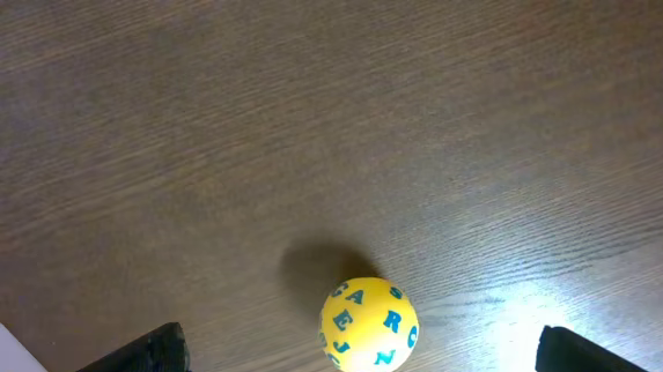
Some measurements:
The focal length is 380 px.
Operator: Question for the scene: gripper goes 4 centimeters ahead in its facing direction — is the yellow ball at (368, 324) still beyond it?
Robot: Yep.
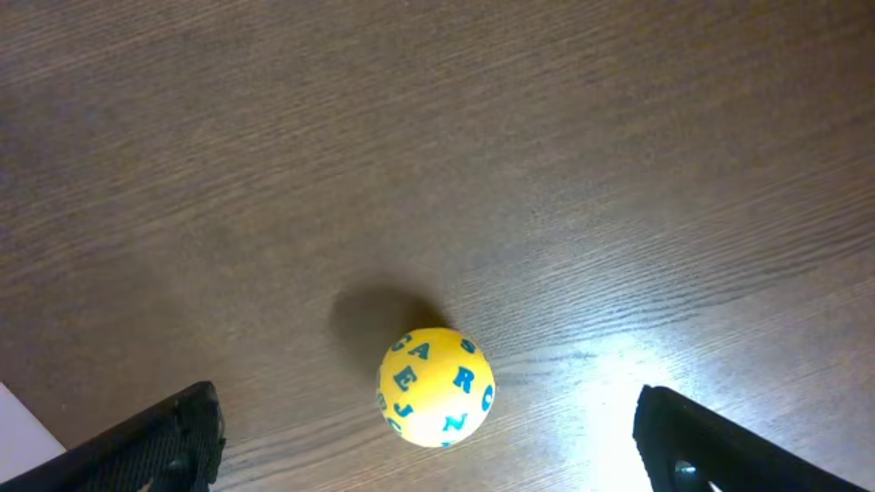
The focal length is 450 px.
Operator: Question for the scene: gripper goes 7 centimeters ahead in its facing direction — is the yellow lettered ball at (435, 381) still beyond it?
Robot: Yep.
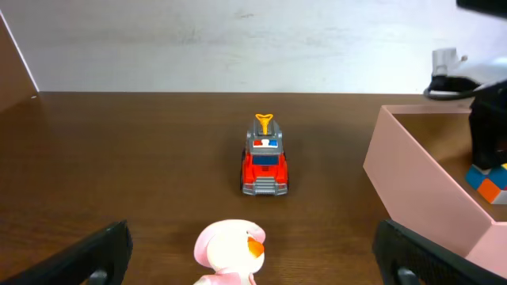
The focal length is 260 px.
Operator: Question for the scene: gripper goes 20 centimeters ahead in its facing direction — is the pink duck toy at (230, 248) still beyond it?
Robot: Nope.
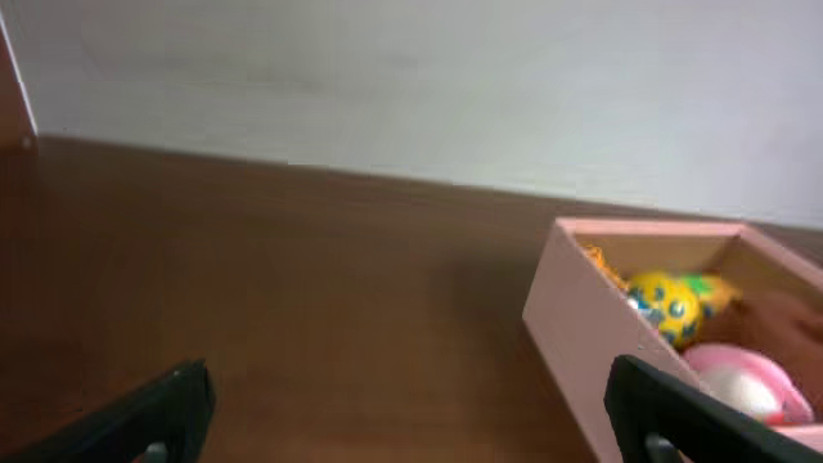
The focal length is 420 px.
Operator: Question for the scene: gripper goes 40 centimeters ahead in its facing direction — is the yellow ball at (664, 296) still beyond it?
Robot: Nope.
